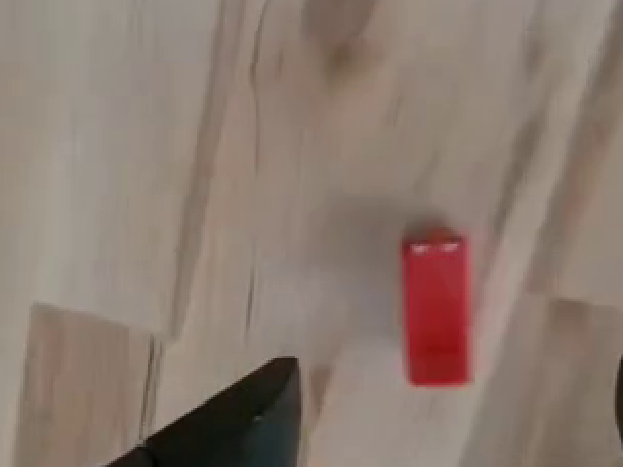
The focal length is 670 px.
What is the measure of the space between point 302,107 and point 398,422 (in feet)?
0.303

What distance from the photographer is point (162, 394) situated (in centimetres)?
19.9

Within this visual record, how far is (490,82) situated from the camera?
0.543 ft

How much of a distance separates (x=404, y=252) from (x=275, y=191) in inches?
1.53

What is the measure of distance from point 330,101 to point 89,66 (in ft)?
0.205

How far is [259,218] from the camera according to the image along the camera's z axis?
0.599 feet

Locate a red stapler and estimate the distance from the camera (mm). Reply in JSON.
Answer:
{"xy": [435, 308], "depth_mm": 161}

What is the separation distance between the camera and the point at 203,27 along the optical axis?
175mm

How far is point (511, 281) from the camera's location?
175 millimetres

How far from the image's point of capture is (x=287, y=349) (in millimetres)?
189

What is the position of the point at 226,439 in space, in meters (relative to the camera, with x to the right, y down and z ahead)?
(-0.009, 0.024, 0.077)

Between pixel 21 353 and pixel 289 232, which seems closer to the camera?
pixel 289 232

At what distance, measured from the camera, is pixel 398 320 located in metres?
0.182

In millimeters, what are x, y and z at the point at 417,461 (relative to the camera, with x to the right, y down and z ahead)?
(31, 67, 190)

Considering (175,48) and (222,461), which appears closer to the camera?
(222,461)

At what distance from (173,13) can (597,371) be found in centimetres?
14.7

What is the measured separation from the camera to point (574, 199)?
16.8cm
